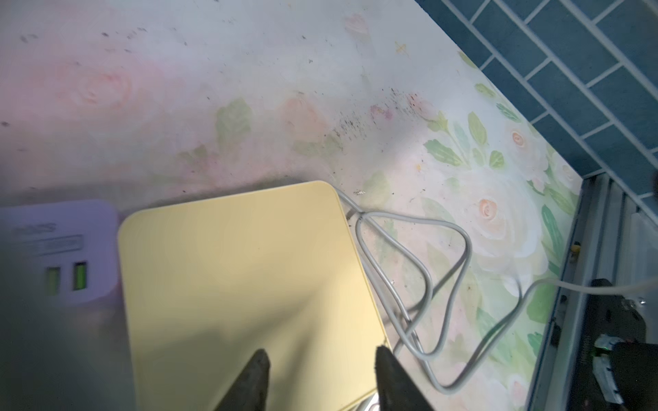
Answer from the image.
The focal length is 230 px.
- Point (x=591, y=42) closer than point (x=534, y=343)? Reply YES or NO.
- NO.
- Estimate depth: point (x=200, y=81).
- About 19.4 cm.
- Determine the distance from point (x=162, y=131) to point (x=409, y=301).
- About 22.8 cm.
